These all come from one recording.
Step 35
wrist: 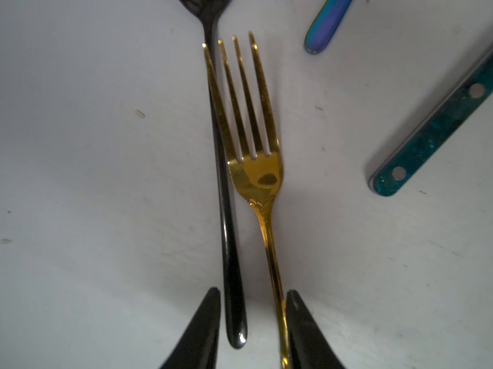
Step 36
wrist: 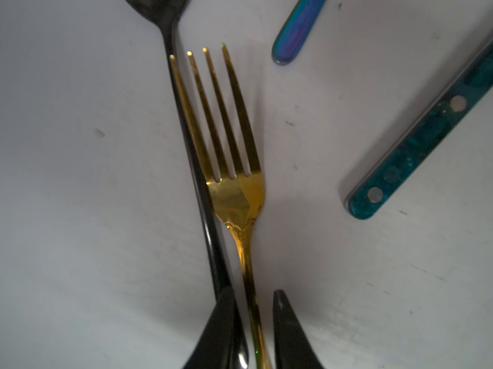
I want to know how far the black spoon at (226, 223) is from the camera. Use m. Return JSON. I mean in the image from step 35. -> {"value_m": 0.107}
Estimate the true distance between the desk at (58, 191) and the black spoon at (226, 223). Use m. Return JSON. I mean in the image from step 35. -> {"value_m": 0.094}
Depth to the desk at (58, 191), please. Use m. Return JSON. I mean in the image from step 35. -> {"value_m": 0.118}
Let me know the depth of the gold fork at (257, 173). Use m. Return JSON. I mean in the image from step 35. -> {"value_m": 0.103}
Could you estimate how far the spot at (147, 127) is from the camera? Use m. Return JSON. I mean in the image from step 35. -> {"value_m": 0.110}
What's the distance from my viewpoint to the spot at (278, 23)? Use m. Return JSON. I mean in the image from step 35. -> {"value_m": 0.100}
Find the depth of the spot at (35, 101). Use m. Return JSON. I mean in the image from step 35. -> {"value_m": 0.116}
